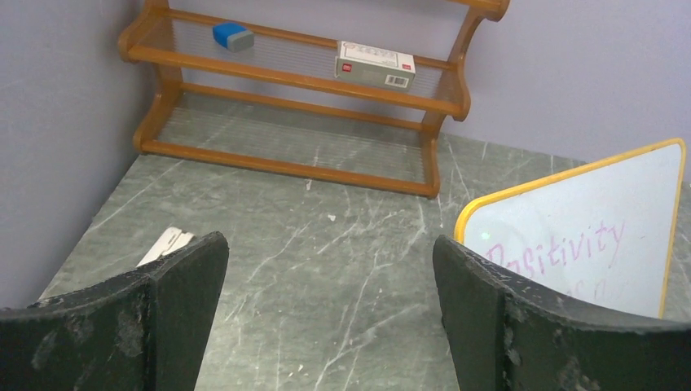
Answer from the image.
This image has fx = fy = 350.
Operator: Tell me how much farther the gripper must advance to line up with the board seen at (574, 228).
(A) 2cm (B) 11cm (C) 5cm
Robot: (B) 11cm
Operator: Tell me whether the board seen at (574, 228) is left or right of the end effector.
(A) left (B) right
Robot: (B) right
